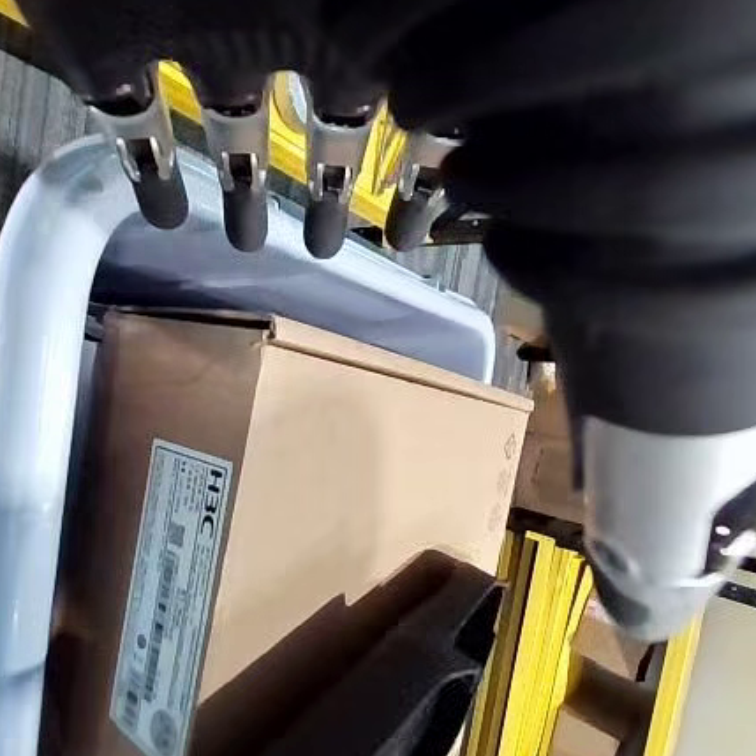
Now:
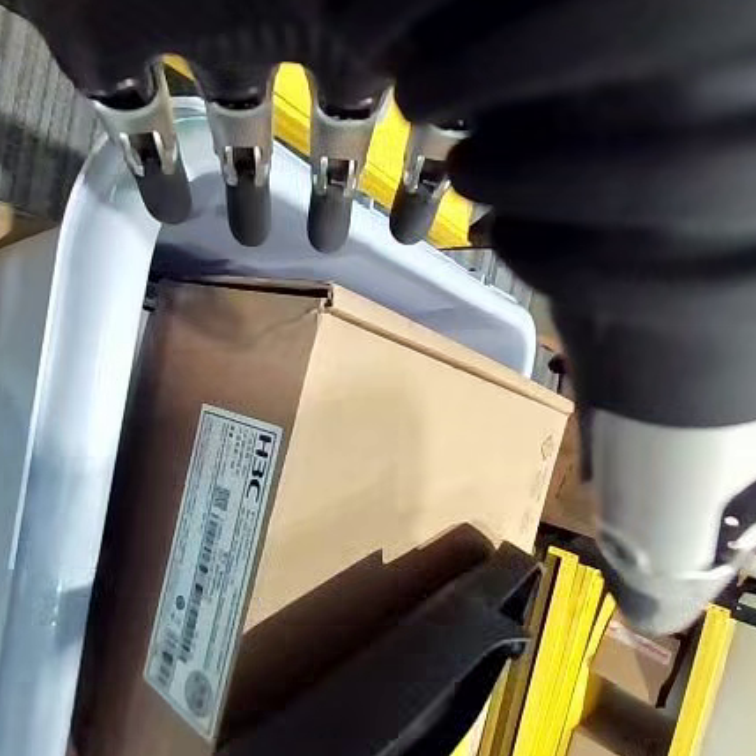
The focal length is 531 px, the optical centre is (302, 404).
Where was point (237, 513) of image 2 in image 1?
[192, 550]
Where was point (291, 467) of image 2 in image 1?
[243, 504]
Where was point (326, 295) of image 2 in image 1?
[269, 327]
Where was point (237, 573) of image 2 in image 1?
[195, 612]
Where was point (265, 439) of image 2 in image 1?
[216, 474]
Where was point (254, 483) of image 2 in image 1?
[208, 519]
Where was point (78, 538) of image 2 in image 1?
[29, 587]
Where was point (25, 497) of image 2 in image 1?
out of view
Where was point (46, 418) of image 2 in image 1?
out of view
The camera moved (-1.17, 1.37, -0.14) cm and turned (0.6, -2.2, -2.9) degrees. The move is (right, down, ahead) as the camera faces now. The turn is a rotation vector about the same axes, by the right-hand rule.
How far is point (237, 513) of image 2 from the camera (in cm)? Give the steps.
Same point in image 1: (192, 550)
Lens distortion: small
Corrected for the turn = (192, 550) rotated by (-0.6, 2.2, 2.9) degrees = (205, 550)
Disparity in y = 550 - 513 = 37 px
Pixels from centre = 550 - 404 = 146 px
Depth = (focal length * move down - pixels from centre * move ahead) / disparity = (531 * 1.37 - 146 * (-0.14)) / 37 = (727.47 - (-20.44)) / 37 = 747.91 / 37 = 20.2 cm
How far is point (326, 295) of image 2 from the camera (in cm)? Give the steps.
Same point in image 1: (269, 327)
Lens distortion: small
Corrected for the turn = (269, 327) rotated by (-0.6, 2.2, 2.9) degrees = (293, 332)
Disparity in y = 332 - 295 = 37 px
Pixels from centre = 332 - 404 = -72 px
Depth = (focal length * move down - pixels from centre * move ahead) / disparity = (531 * 1.37 - (-72) * (-0.14)) / 37 = (727.47 - 10.08) / 37 = 717.39 / 37 = 19.4 cm
